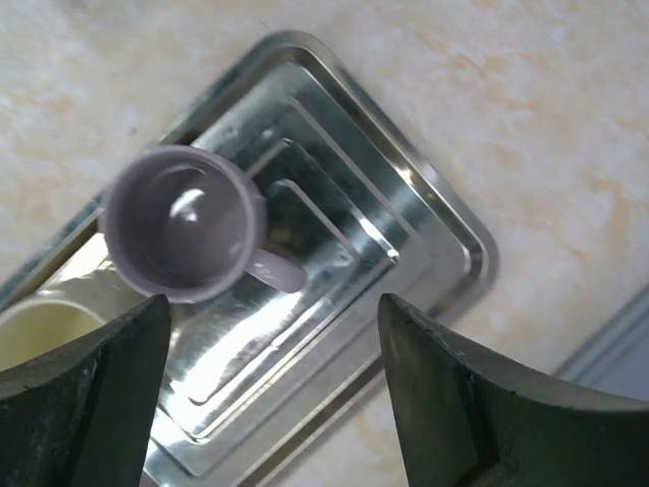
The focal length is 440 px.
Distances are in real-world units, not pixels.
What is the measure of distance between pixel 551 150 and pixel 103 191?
1.160 ft

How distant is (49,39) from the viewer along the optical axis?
310mm

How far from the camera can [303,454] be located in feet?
1.150

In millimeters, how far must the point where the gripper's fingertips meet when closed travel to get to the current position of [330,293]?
202

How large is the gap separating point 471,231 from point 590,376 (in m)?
0.163

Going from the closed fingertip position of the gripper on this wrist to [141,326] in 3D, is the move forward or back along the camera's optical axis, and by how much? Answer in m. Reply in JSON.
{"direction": "back", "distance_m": 0.034}

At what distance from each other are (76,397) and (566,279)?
384 mm

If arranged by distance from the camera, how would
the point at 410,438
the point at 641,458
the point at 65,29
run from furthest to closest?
the point at 65,29, the point at 410,438, the point at 641,458

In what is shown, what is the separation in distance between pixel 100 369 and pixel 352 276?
27.1 cm

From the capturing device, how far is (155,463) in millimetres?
338

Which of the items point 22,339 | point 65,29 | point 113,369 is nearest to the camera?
point 113,369

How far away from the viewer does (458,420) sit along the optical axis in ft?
0.283

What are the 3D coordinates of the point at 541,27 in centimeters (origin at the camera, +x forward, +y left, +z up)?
(35.9, -16.9, 16.9)

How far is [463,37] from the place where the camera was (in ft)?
1.151

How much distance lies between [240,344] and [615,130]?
345mm

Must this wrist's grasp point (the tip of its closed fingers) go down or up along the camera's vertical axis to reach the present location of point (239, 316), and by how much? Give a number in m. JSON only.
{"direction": "down", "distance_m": 0.035}

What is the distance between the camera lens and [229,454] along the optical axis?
34.5 centimetres

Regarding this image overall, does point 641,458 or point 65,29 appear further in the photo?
point 65,29

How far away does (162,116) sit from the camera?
32.4 cm

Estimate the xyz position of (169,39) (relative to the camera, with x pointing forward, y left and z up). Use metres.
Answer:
(0.322, 0.117, 0.155)

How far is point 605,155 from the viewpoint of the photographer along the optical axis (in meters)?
0.372

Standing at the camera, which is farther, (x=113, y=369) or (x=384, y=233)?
(x=384, y=233)

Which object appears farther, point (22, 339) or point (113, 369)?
point (22, 339)

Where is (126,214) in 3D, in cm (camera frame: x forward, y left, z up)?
(26.0, 12.2, 1.8)

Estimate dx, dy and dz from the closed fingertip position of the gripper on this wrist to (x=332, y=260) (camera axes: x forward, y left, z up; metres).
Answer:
(0.198, -0.023, 0.008)

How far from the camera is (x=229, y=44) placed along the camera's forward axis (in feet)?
1.075

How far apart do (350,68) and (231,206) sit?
0.140 metres
